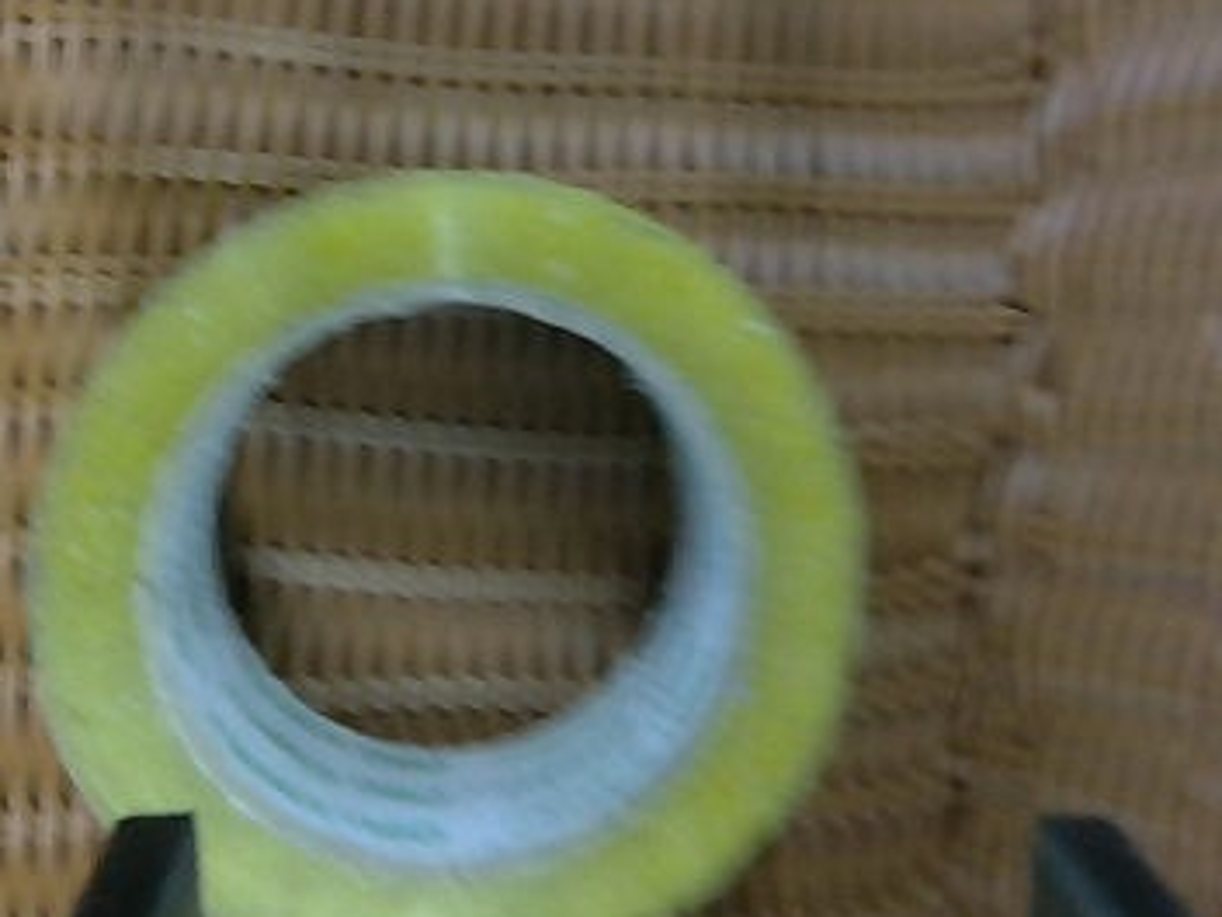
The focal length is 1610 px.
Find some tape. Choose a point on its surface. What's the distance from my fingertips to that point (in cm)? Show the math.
Where the fingertips would meet: pixel (605, 874), depth ~ 16.0 cm
Tape: pixel (376, 863), depth ~ 23.4 cm
Ahead = object depth - fingertip depth = 23.4 - 16.0 = 7.4 cm
Right of the fingertips ~ -2.8 cm
Down from the fingertips ~ 2.5 cm
Distance = sqrt(ahead**2 + right**2 + down**2) = sqrt(7.4**2 + (-2.8)**2 + 2.5**2) = 8.3 cm
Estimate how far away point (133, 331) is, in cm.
22.5
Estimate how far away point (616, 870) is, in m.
0.237
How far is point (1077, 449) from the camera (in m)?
0.271
